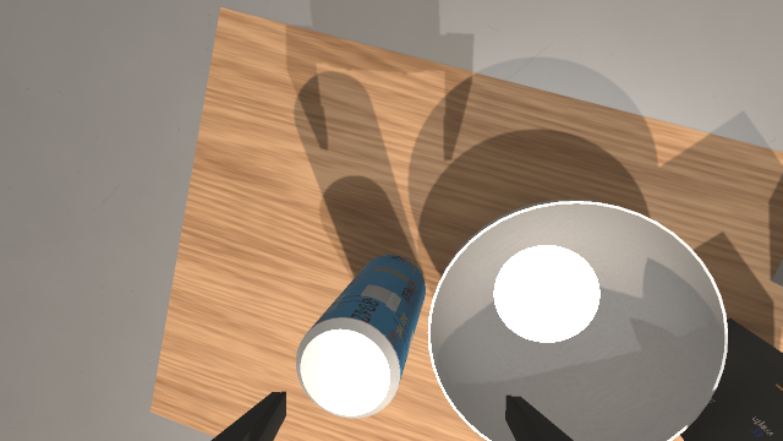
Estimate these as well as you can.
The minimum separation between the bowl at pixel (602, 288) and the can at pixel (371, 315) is 0.9 centimetres.
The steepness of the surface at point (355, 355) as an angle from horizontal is 0 deg.
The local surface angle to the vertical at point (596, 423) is 18 deg.
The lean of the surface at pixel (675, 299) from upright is 25 deg.
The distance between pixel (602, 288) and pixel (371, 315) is 18.1 centimetres.
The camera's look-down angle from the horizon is 76 deg.
